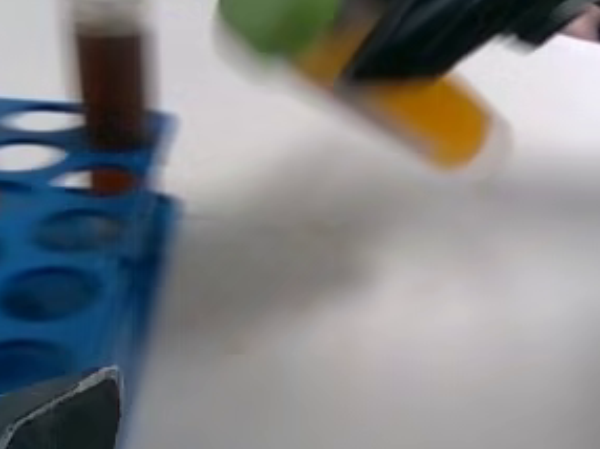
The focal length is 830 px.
is the point at column 443, row 133 more distant from the lens than the point at column 494, row 265
A: No
B: Yes
A: No
Distance between the point at column 494, row 265 and the point at column 17, row 357 please
A: 0.37 metres
B: 0.06 metres
C: 0.11 metres
D: 0.20 metres
D: 0.20 metres
Compute the norm of the vector from the point at column 168, row 229 to the point at column 290, row 284.
A: 0.06 metres
B: 0.15 metres
C: 0.04 metres
D: 0.10 metres
A: 0.06 metres
How far from the point at column 32, row 284 is the point at column 93, row 254?
A: 0.02 metres
B: 0.04 metres
A: 0.02 metres
What's the z-distance of the point at column 168, row 229 from the camera?
A: 0.34 metres
B: 0.05 metres
C: 0.18 metres
D: 0.10 metres
A: 0.34 metres
